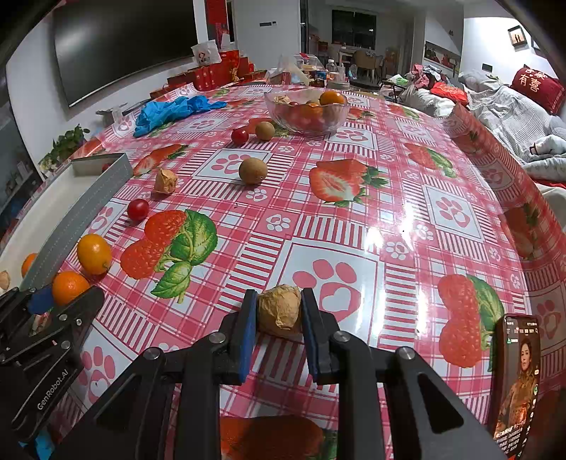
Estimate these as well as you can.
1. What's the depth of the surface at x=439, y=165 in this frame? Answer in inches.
9.3 inches.
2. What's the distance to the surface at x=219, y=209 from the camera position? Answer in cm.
18.4 centimeters.
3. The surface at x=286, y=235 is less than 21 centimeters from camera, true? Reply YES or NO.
YES.
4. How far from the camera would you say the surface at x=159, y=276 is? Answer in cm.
14.3 centimeters.
